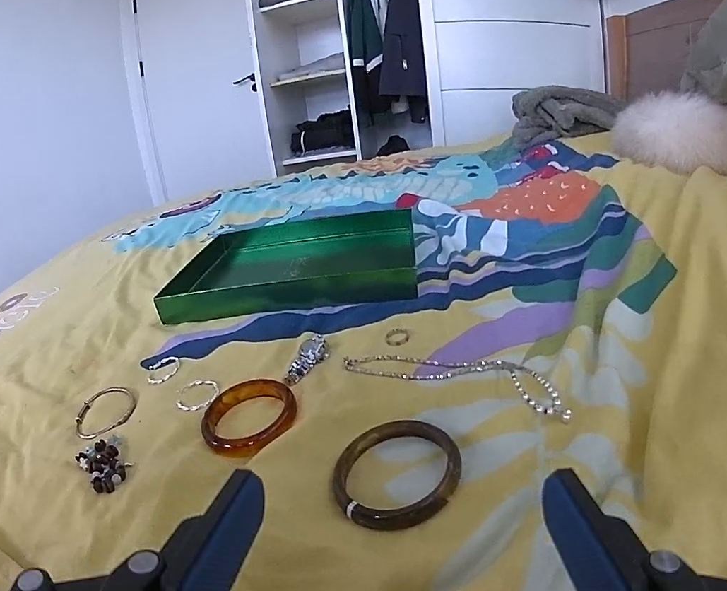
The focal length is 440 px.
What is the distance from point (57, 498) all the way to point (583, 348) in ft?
1.413

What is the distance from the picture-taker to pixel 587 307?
328 millimetres

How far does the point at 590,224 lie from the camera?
455mm

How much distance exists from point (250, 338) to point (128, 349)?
16.8 centimetres

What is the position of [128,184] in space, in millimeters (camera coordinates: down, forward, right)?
(-753, 2437, -1506)

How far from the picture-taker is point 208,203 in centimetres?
111.6

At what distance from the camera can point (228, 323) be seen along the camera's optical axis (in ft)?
1.470

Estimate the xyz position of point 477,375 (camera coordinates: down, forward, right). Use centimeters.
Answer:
(5.6, 30.0, 8.2)

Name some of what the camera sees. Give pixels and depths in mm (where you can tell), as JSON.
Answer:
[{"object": "small ring", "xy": [398, 336]}, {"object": "amber bangle", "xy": [248, 418]}, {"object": "silver chain", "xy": [460, 374]}, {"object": "white fluffy cushion", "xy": [686, 133], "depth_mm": 404}, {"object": "beaded bracelet", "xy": [104, 464]}, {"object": "dark brown bangle", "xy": [396, 474]}]

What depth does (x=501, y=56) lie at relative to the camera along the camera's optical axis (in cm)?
148.7

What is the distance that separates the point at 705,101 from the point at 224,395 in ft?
2.076

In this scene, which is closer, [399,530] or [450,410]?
[399,530]

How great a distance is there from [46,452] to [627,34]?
67.62 inches

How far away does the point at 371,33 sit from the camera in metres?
1.639

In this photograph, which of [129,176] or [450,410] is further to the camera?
[129,176]

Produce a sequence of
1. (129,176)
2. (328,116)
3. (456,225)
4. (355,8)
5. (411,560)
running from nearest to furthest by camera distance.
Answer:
(411,560), (456,225), (355,8), (328,116), (129,176)

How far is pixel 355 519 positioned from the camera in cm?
20.9

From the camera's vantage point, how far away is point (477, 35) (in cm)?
146.7
